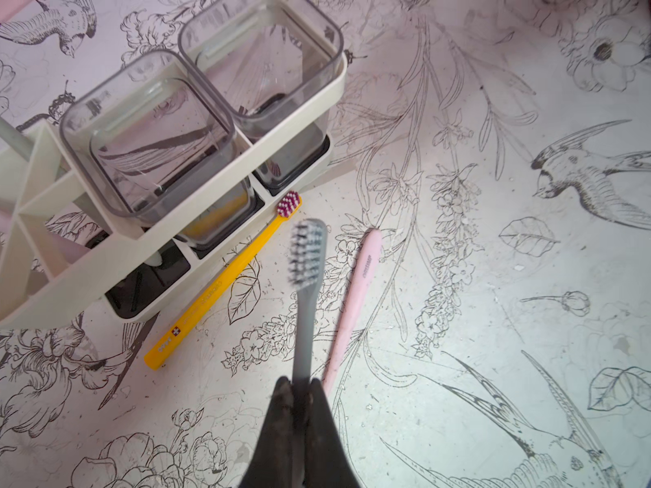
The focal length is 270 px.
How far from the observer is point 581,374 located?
0.236 meters

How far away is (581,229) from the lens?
0.858ft

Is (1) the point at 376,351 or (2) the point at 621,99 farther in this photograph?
(2) the point at 621,99

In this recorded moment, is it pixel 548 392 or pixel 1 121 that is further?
pixel 548 392

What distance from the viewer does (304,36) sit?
16.8 cm

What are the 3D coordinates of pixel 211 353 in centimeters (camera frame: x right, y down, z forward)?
(-9.4, 8.4, 21.8)

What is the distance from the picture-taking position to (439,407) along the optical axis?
0.731 feet

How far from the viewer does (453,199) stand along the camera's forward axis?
0.259 m

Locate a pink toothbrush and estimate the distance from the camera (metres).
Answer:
(353, 304), 0.230 metres

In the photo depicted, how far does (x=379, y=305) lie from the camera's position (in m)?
0.235

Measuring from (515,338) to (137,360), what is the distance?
1.008 ft

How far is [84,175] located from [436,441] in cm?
28.2

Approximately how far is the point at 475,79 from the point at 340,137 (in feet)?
0.494

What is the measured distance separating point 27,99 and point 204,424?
349mm

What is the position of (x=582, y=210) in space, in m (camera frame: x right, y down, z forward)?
(0.226, -0.029, 0.265)

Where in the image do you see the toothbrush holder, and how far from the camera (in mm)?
(184, 220), 146 mm

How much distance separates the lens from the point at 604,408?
232 millimetres

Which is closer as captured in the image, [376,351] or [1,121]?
[1,121]

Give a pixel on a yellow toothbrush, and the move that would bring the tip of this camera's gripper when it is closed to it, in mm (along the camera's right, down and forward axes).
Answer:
(218, 288), offset (-82, -14, 129)

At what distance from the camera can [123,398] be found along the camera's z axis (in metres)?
0.206
